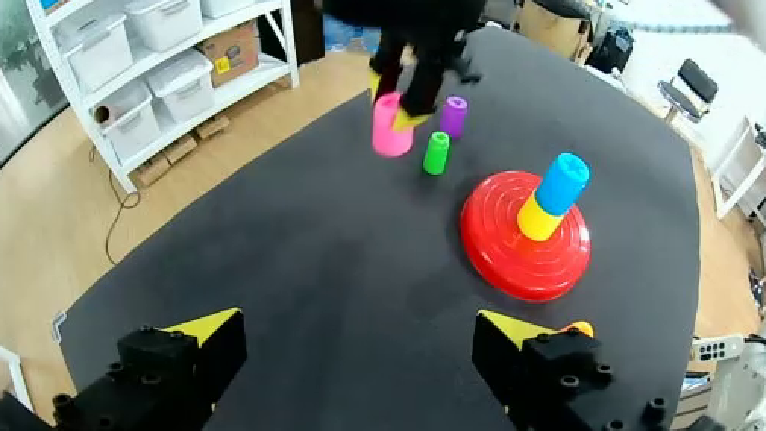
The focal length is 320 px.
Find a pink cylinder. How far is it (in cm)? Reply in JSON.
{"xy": [392, 144], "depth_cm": 31.6}
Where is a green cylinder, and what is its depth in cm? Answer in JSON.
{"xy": [439, 146], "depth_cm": 37.8}
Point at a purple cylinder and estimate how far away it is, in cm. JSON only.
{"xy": [455, 106], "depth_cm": 42.1}
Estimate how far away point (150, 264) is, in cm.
32.0
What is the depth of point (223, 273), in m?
0.32
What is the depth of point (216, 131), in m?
1.51
